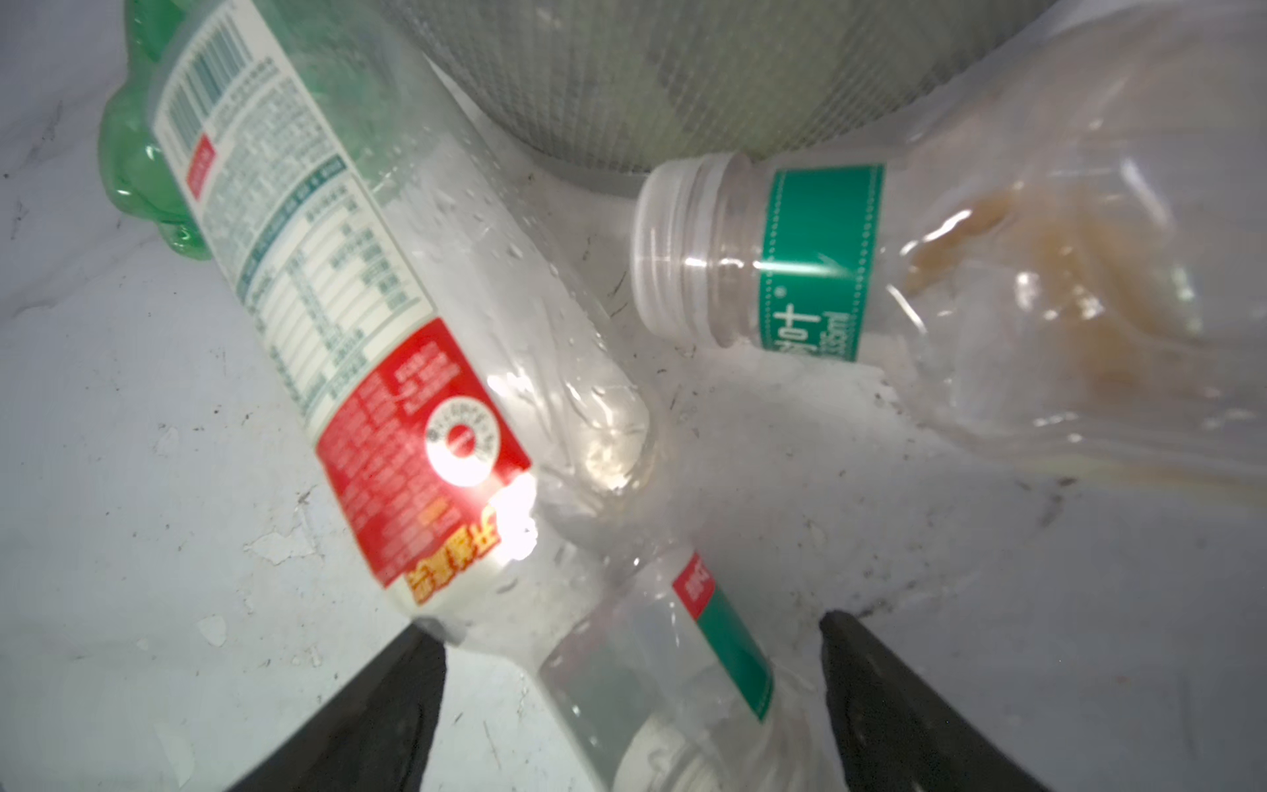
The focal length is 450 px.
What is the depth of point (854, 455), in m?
0.109
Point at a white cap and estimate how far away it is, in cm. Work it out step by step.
Location: (670, 243)
Endpoints: (631, 242), (709, 249)
Apparent size = √((709 - 631)² + (249 - 242)²) = 78 px
Real size ≈ 1.7 cm
Distance = focal length × real size / apparent size = 450 × 1.7 / 78 = 9.8 cm
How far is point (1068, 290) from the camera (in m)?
0.065
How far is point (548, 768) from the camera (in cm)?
12.4
